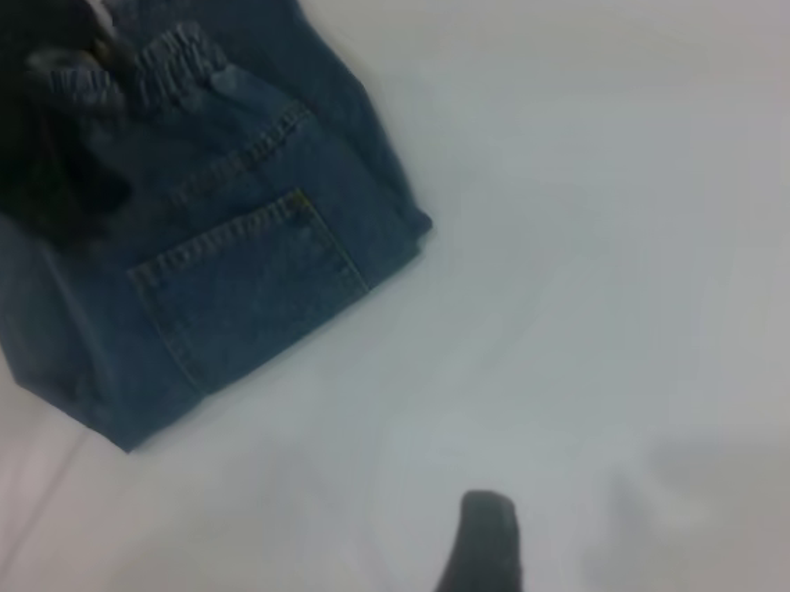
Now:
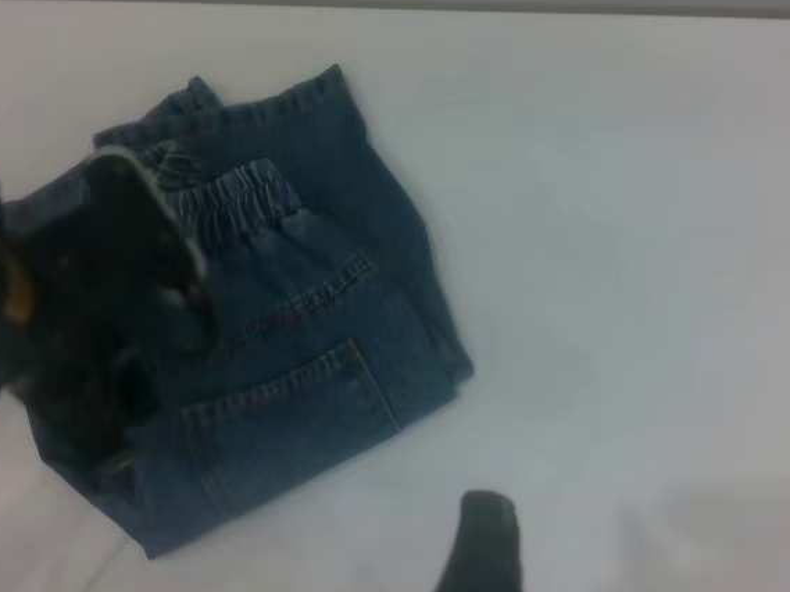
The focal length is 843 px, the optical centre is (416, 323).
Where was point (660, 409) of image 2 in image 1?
[641, 386]
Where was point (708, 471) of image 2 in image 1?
[690, 449]
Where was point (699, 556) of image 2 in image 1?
[681, 535]
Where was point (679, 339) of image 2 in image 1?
[660, 314]
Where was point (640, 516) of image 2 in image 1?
[622, 495]
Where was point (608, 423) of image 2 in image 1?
[589, 401]
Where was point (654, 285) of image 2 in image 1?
[635, 259]
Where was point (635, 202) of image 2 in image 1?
[614, 172]
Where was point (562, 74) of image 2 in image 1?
[539, 39]
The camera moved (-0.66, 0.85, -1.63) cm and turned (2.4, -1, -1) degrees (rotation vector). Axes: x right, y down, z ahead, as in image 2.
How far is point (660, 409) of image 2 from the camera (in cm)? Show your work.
In image 1: (641, 386)
Lens distortion: small
Corrected for the turn = (641, 386) rotated by (-2.4, 1, 1) degrees = (656, 426)
Disparity in y = 426 − 409 = 17 px
Pixels from centre = 426 − 323 = 103 px
Depth = (focal length × move down − pixels from centre × move ahead) ÷ disparity = (843 × 0.85 − 103 × (-1.63)) ÷ 17 = (716.55 − (-167.89)) ÷ 17 = 884.44 ÷ 17 = 52.0 cm
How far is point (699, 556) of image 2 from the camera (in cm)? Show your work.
In image 1: (681, 535)
Lens distortion: small
Corrected for the turn = (681, 535) rotated by (-2.4, 1, 1) degrees = (696, 579)
Disparity in y = 579 − 556 = 23 px
Pixels from centre = 579 − 323 = 256 px
Depth = (focal length × move down − pixels from centre × move ahead) ÷ disparity = (843 × 0.85 − 256 × (-1.63)) ÷ 23 = (716.55 − (-417.28)) ÷ 23 = 1133.83 ÷ 23 = 49.3 cm
